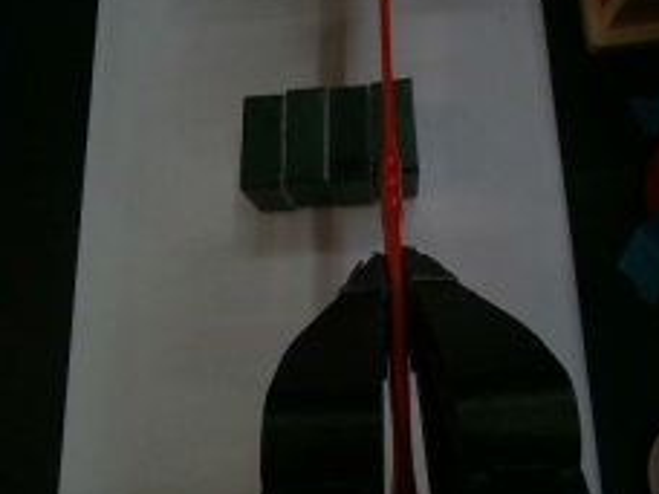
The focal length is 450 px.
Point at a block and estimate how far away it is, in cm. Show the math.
Position in the image: (261, 180)
Edge pixels: (240, 156), (281, 151)
Size in pixels = sqrt((281 - 240)**2 + (156 - 151)**2) = 41 px
Real size ~ 2.0 cm
Distance = focal length * real size / size in pixels = 450 * 2.0 / 41 = 22.0 cm
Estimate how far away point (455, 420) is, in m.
0.07
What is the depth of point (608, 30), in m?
0.25
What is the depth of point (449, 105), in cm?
25.3
